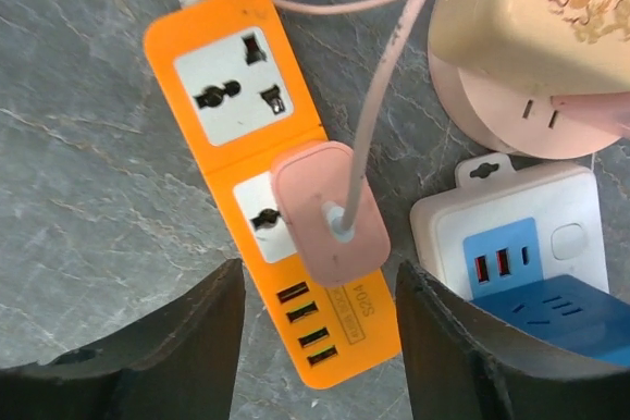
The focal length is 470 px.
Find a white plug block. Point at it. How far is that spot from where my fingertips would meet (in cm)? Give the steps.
Where the fingertips would meet: pixel (320, 267), depth ≈ 15.0 cm
White plug block: pixel (508, 230), depth ≈ 19.9 cm
Ahead = object depth − fingertip depth = 19.9 − 15.0 = 4.9 cm
Right of the fingertips ≈ 7.9 cm
Down from the fingertips ≈ -1.0 cm
Distance = √(ahead² + right² + down²) = √(4.9² + 7.9² + (-1.0)²) = 9.3 cm
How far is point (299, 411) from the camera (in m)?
0.235
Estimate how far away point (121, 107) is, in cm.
19.4
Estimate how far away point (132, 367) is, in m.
0.068
